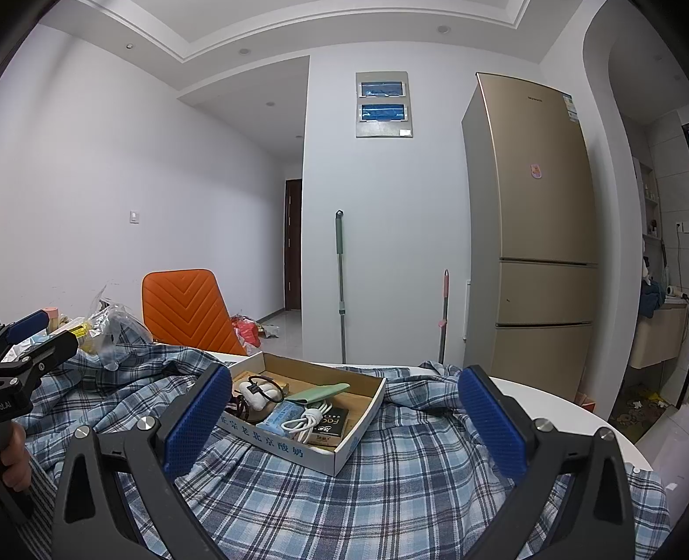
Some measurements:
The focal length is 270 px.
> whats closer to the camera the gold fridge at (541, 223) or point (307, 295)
The gold fridge at (541, 223)
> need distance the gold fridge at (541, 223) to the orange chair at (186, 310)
4.7 ft
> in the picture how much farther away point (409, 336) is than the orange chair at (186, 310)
1.7 ft
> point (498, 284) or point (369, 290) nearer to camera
Point (498, 284)
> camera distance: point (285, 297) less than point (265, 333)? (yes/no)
No
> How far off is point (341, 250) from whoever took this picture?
4.9 ft
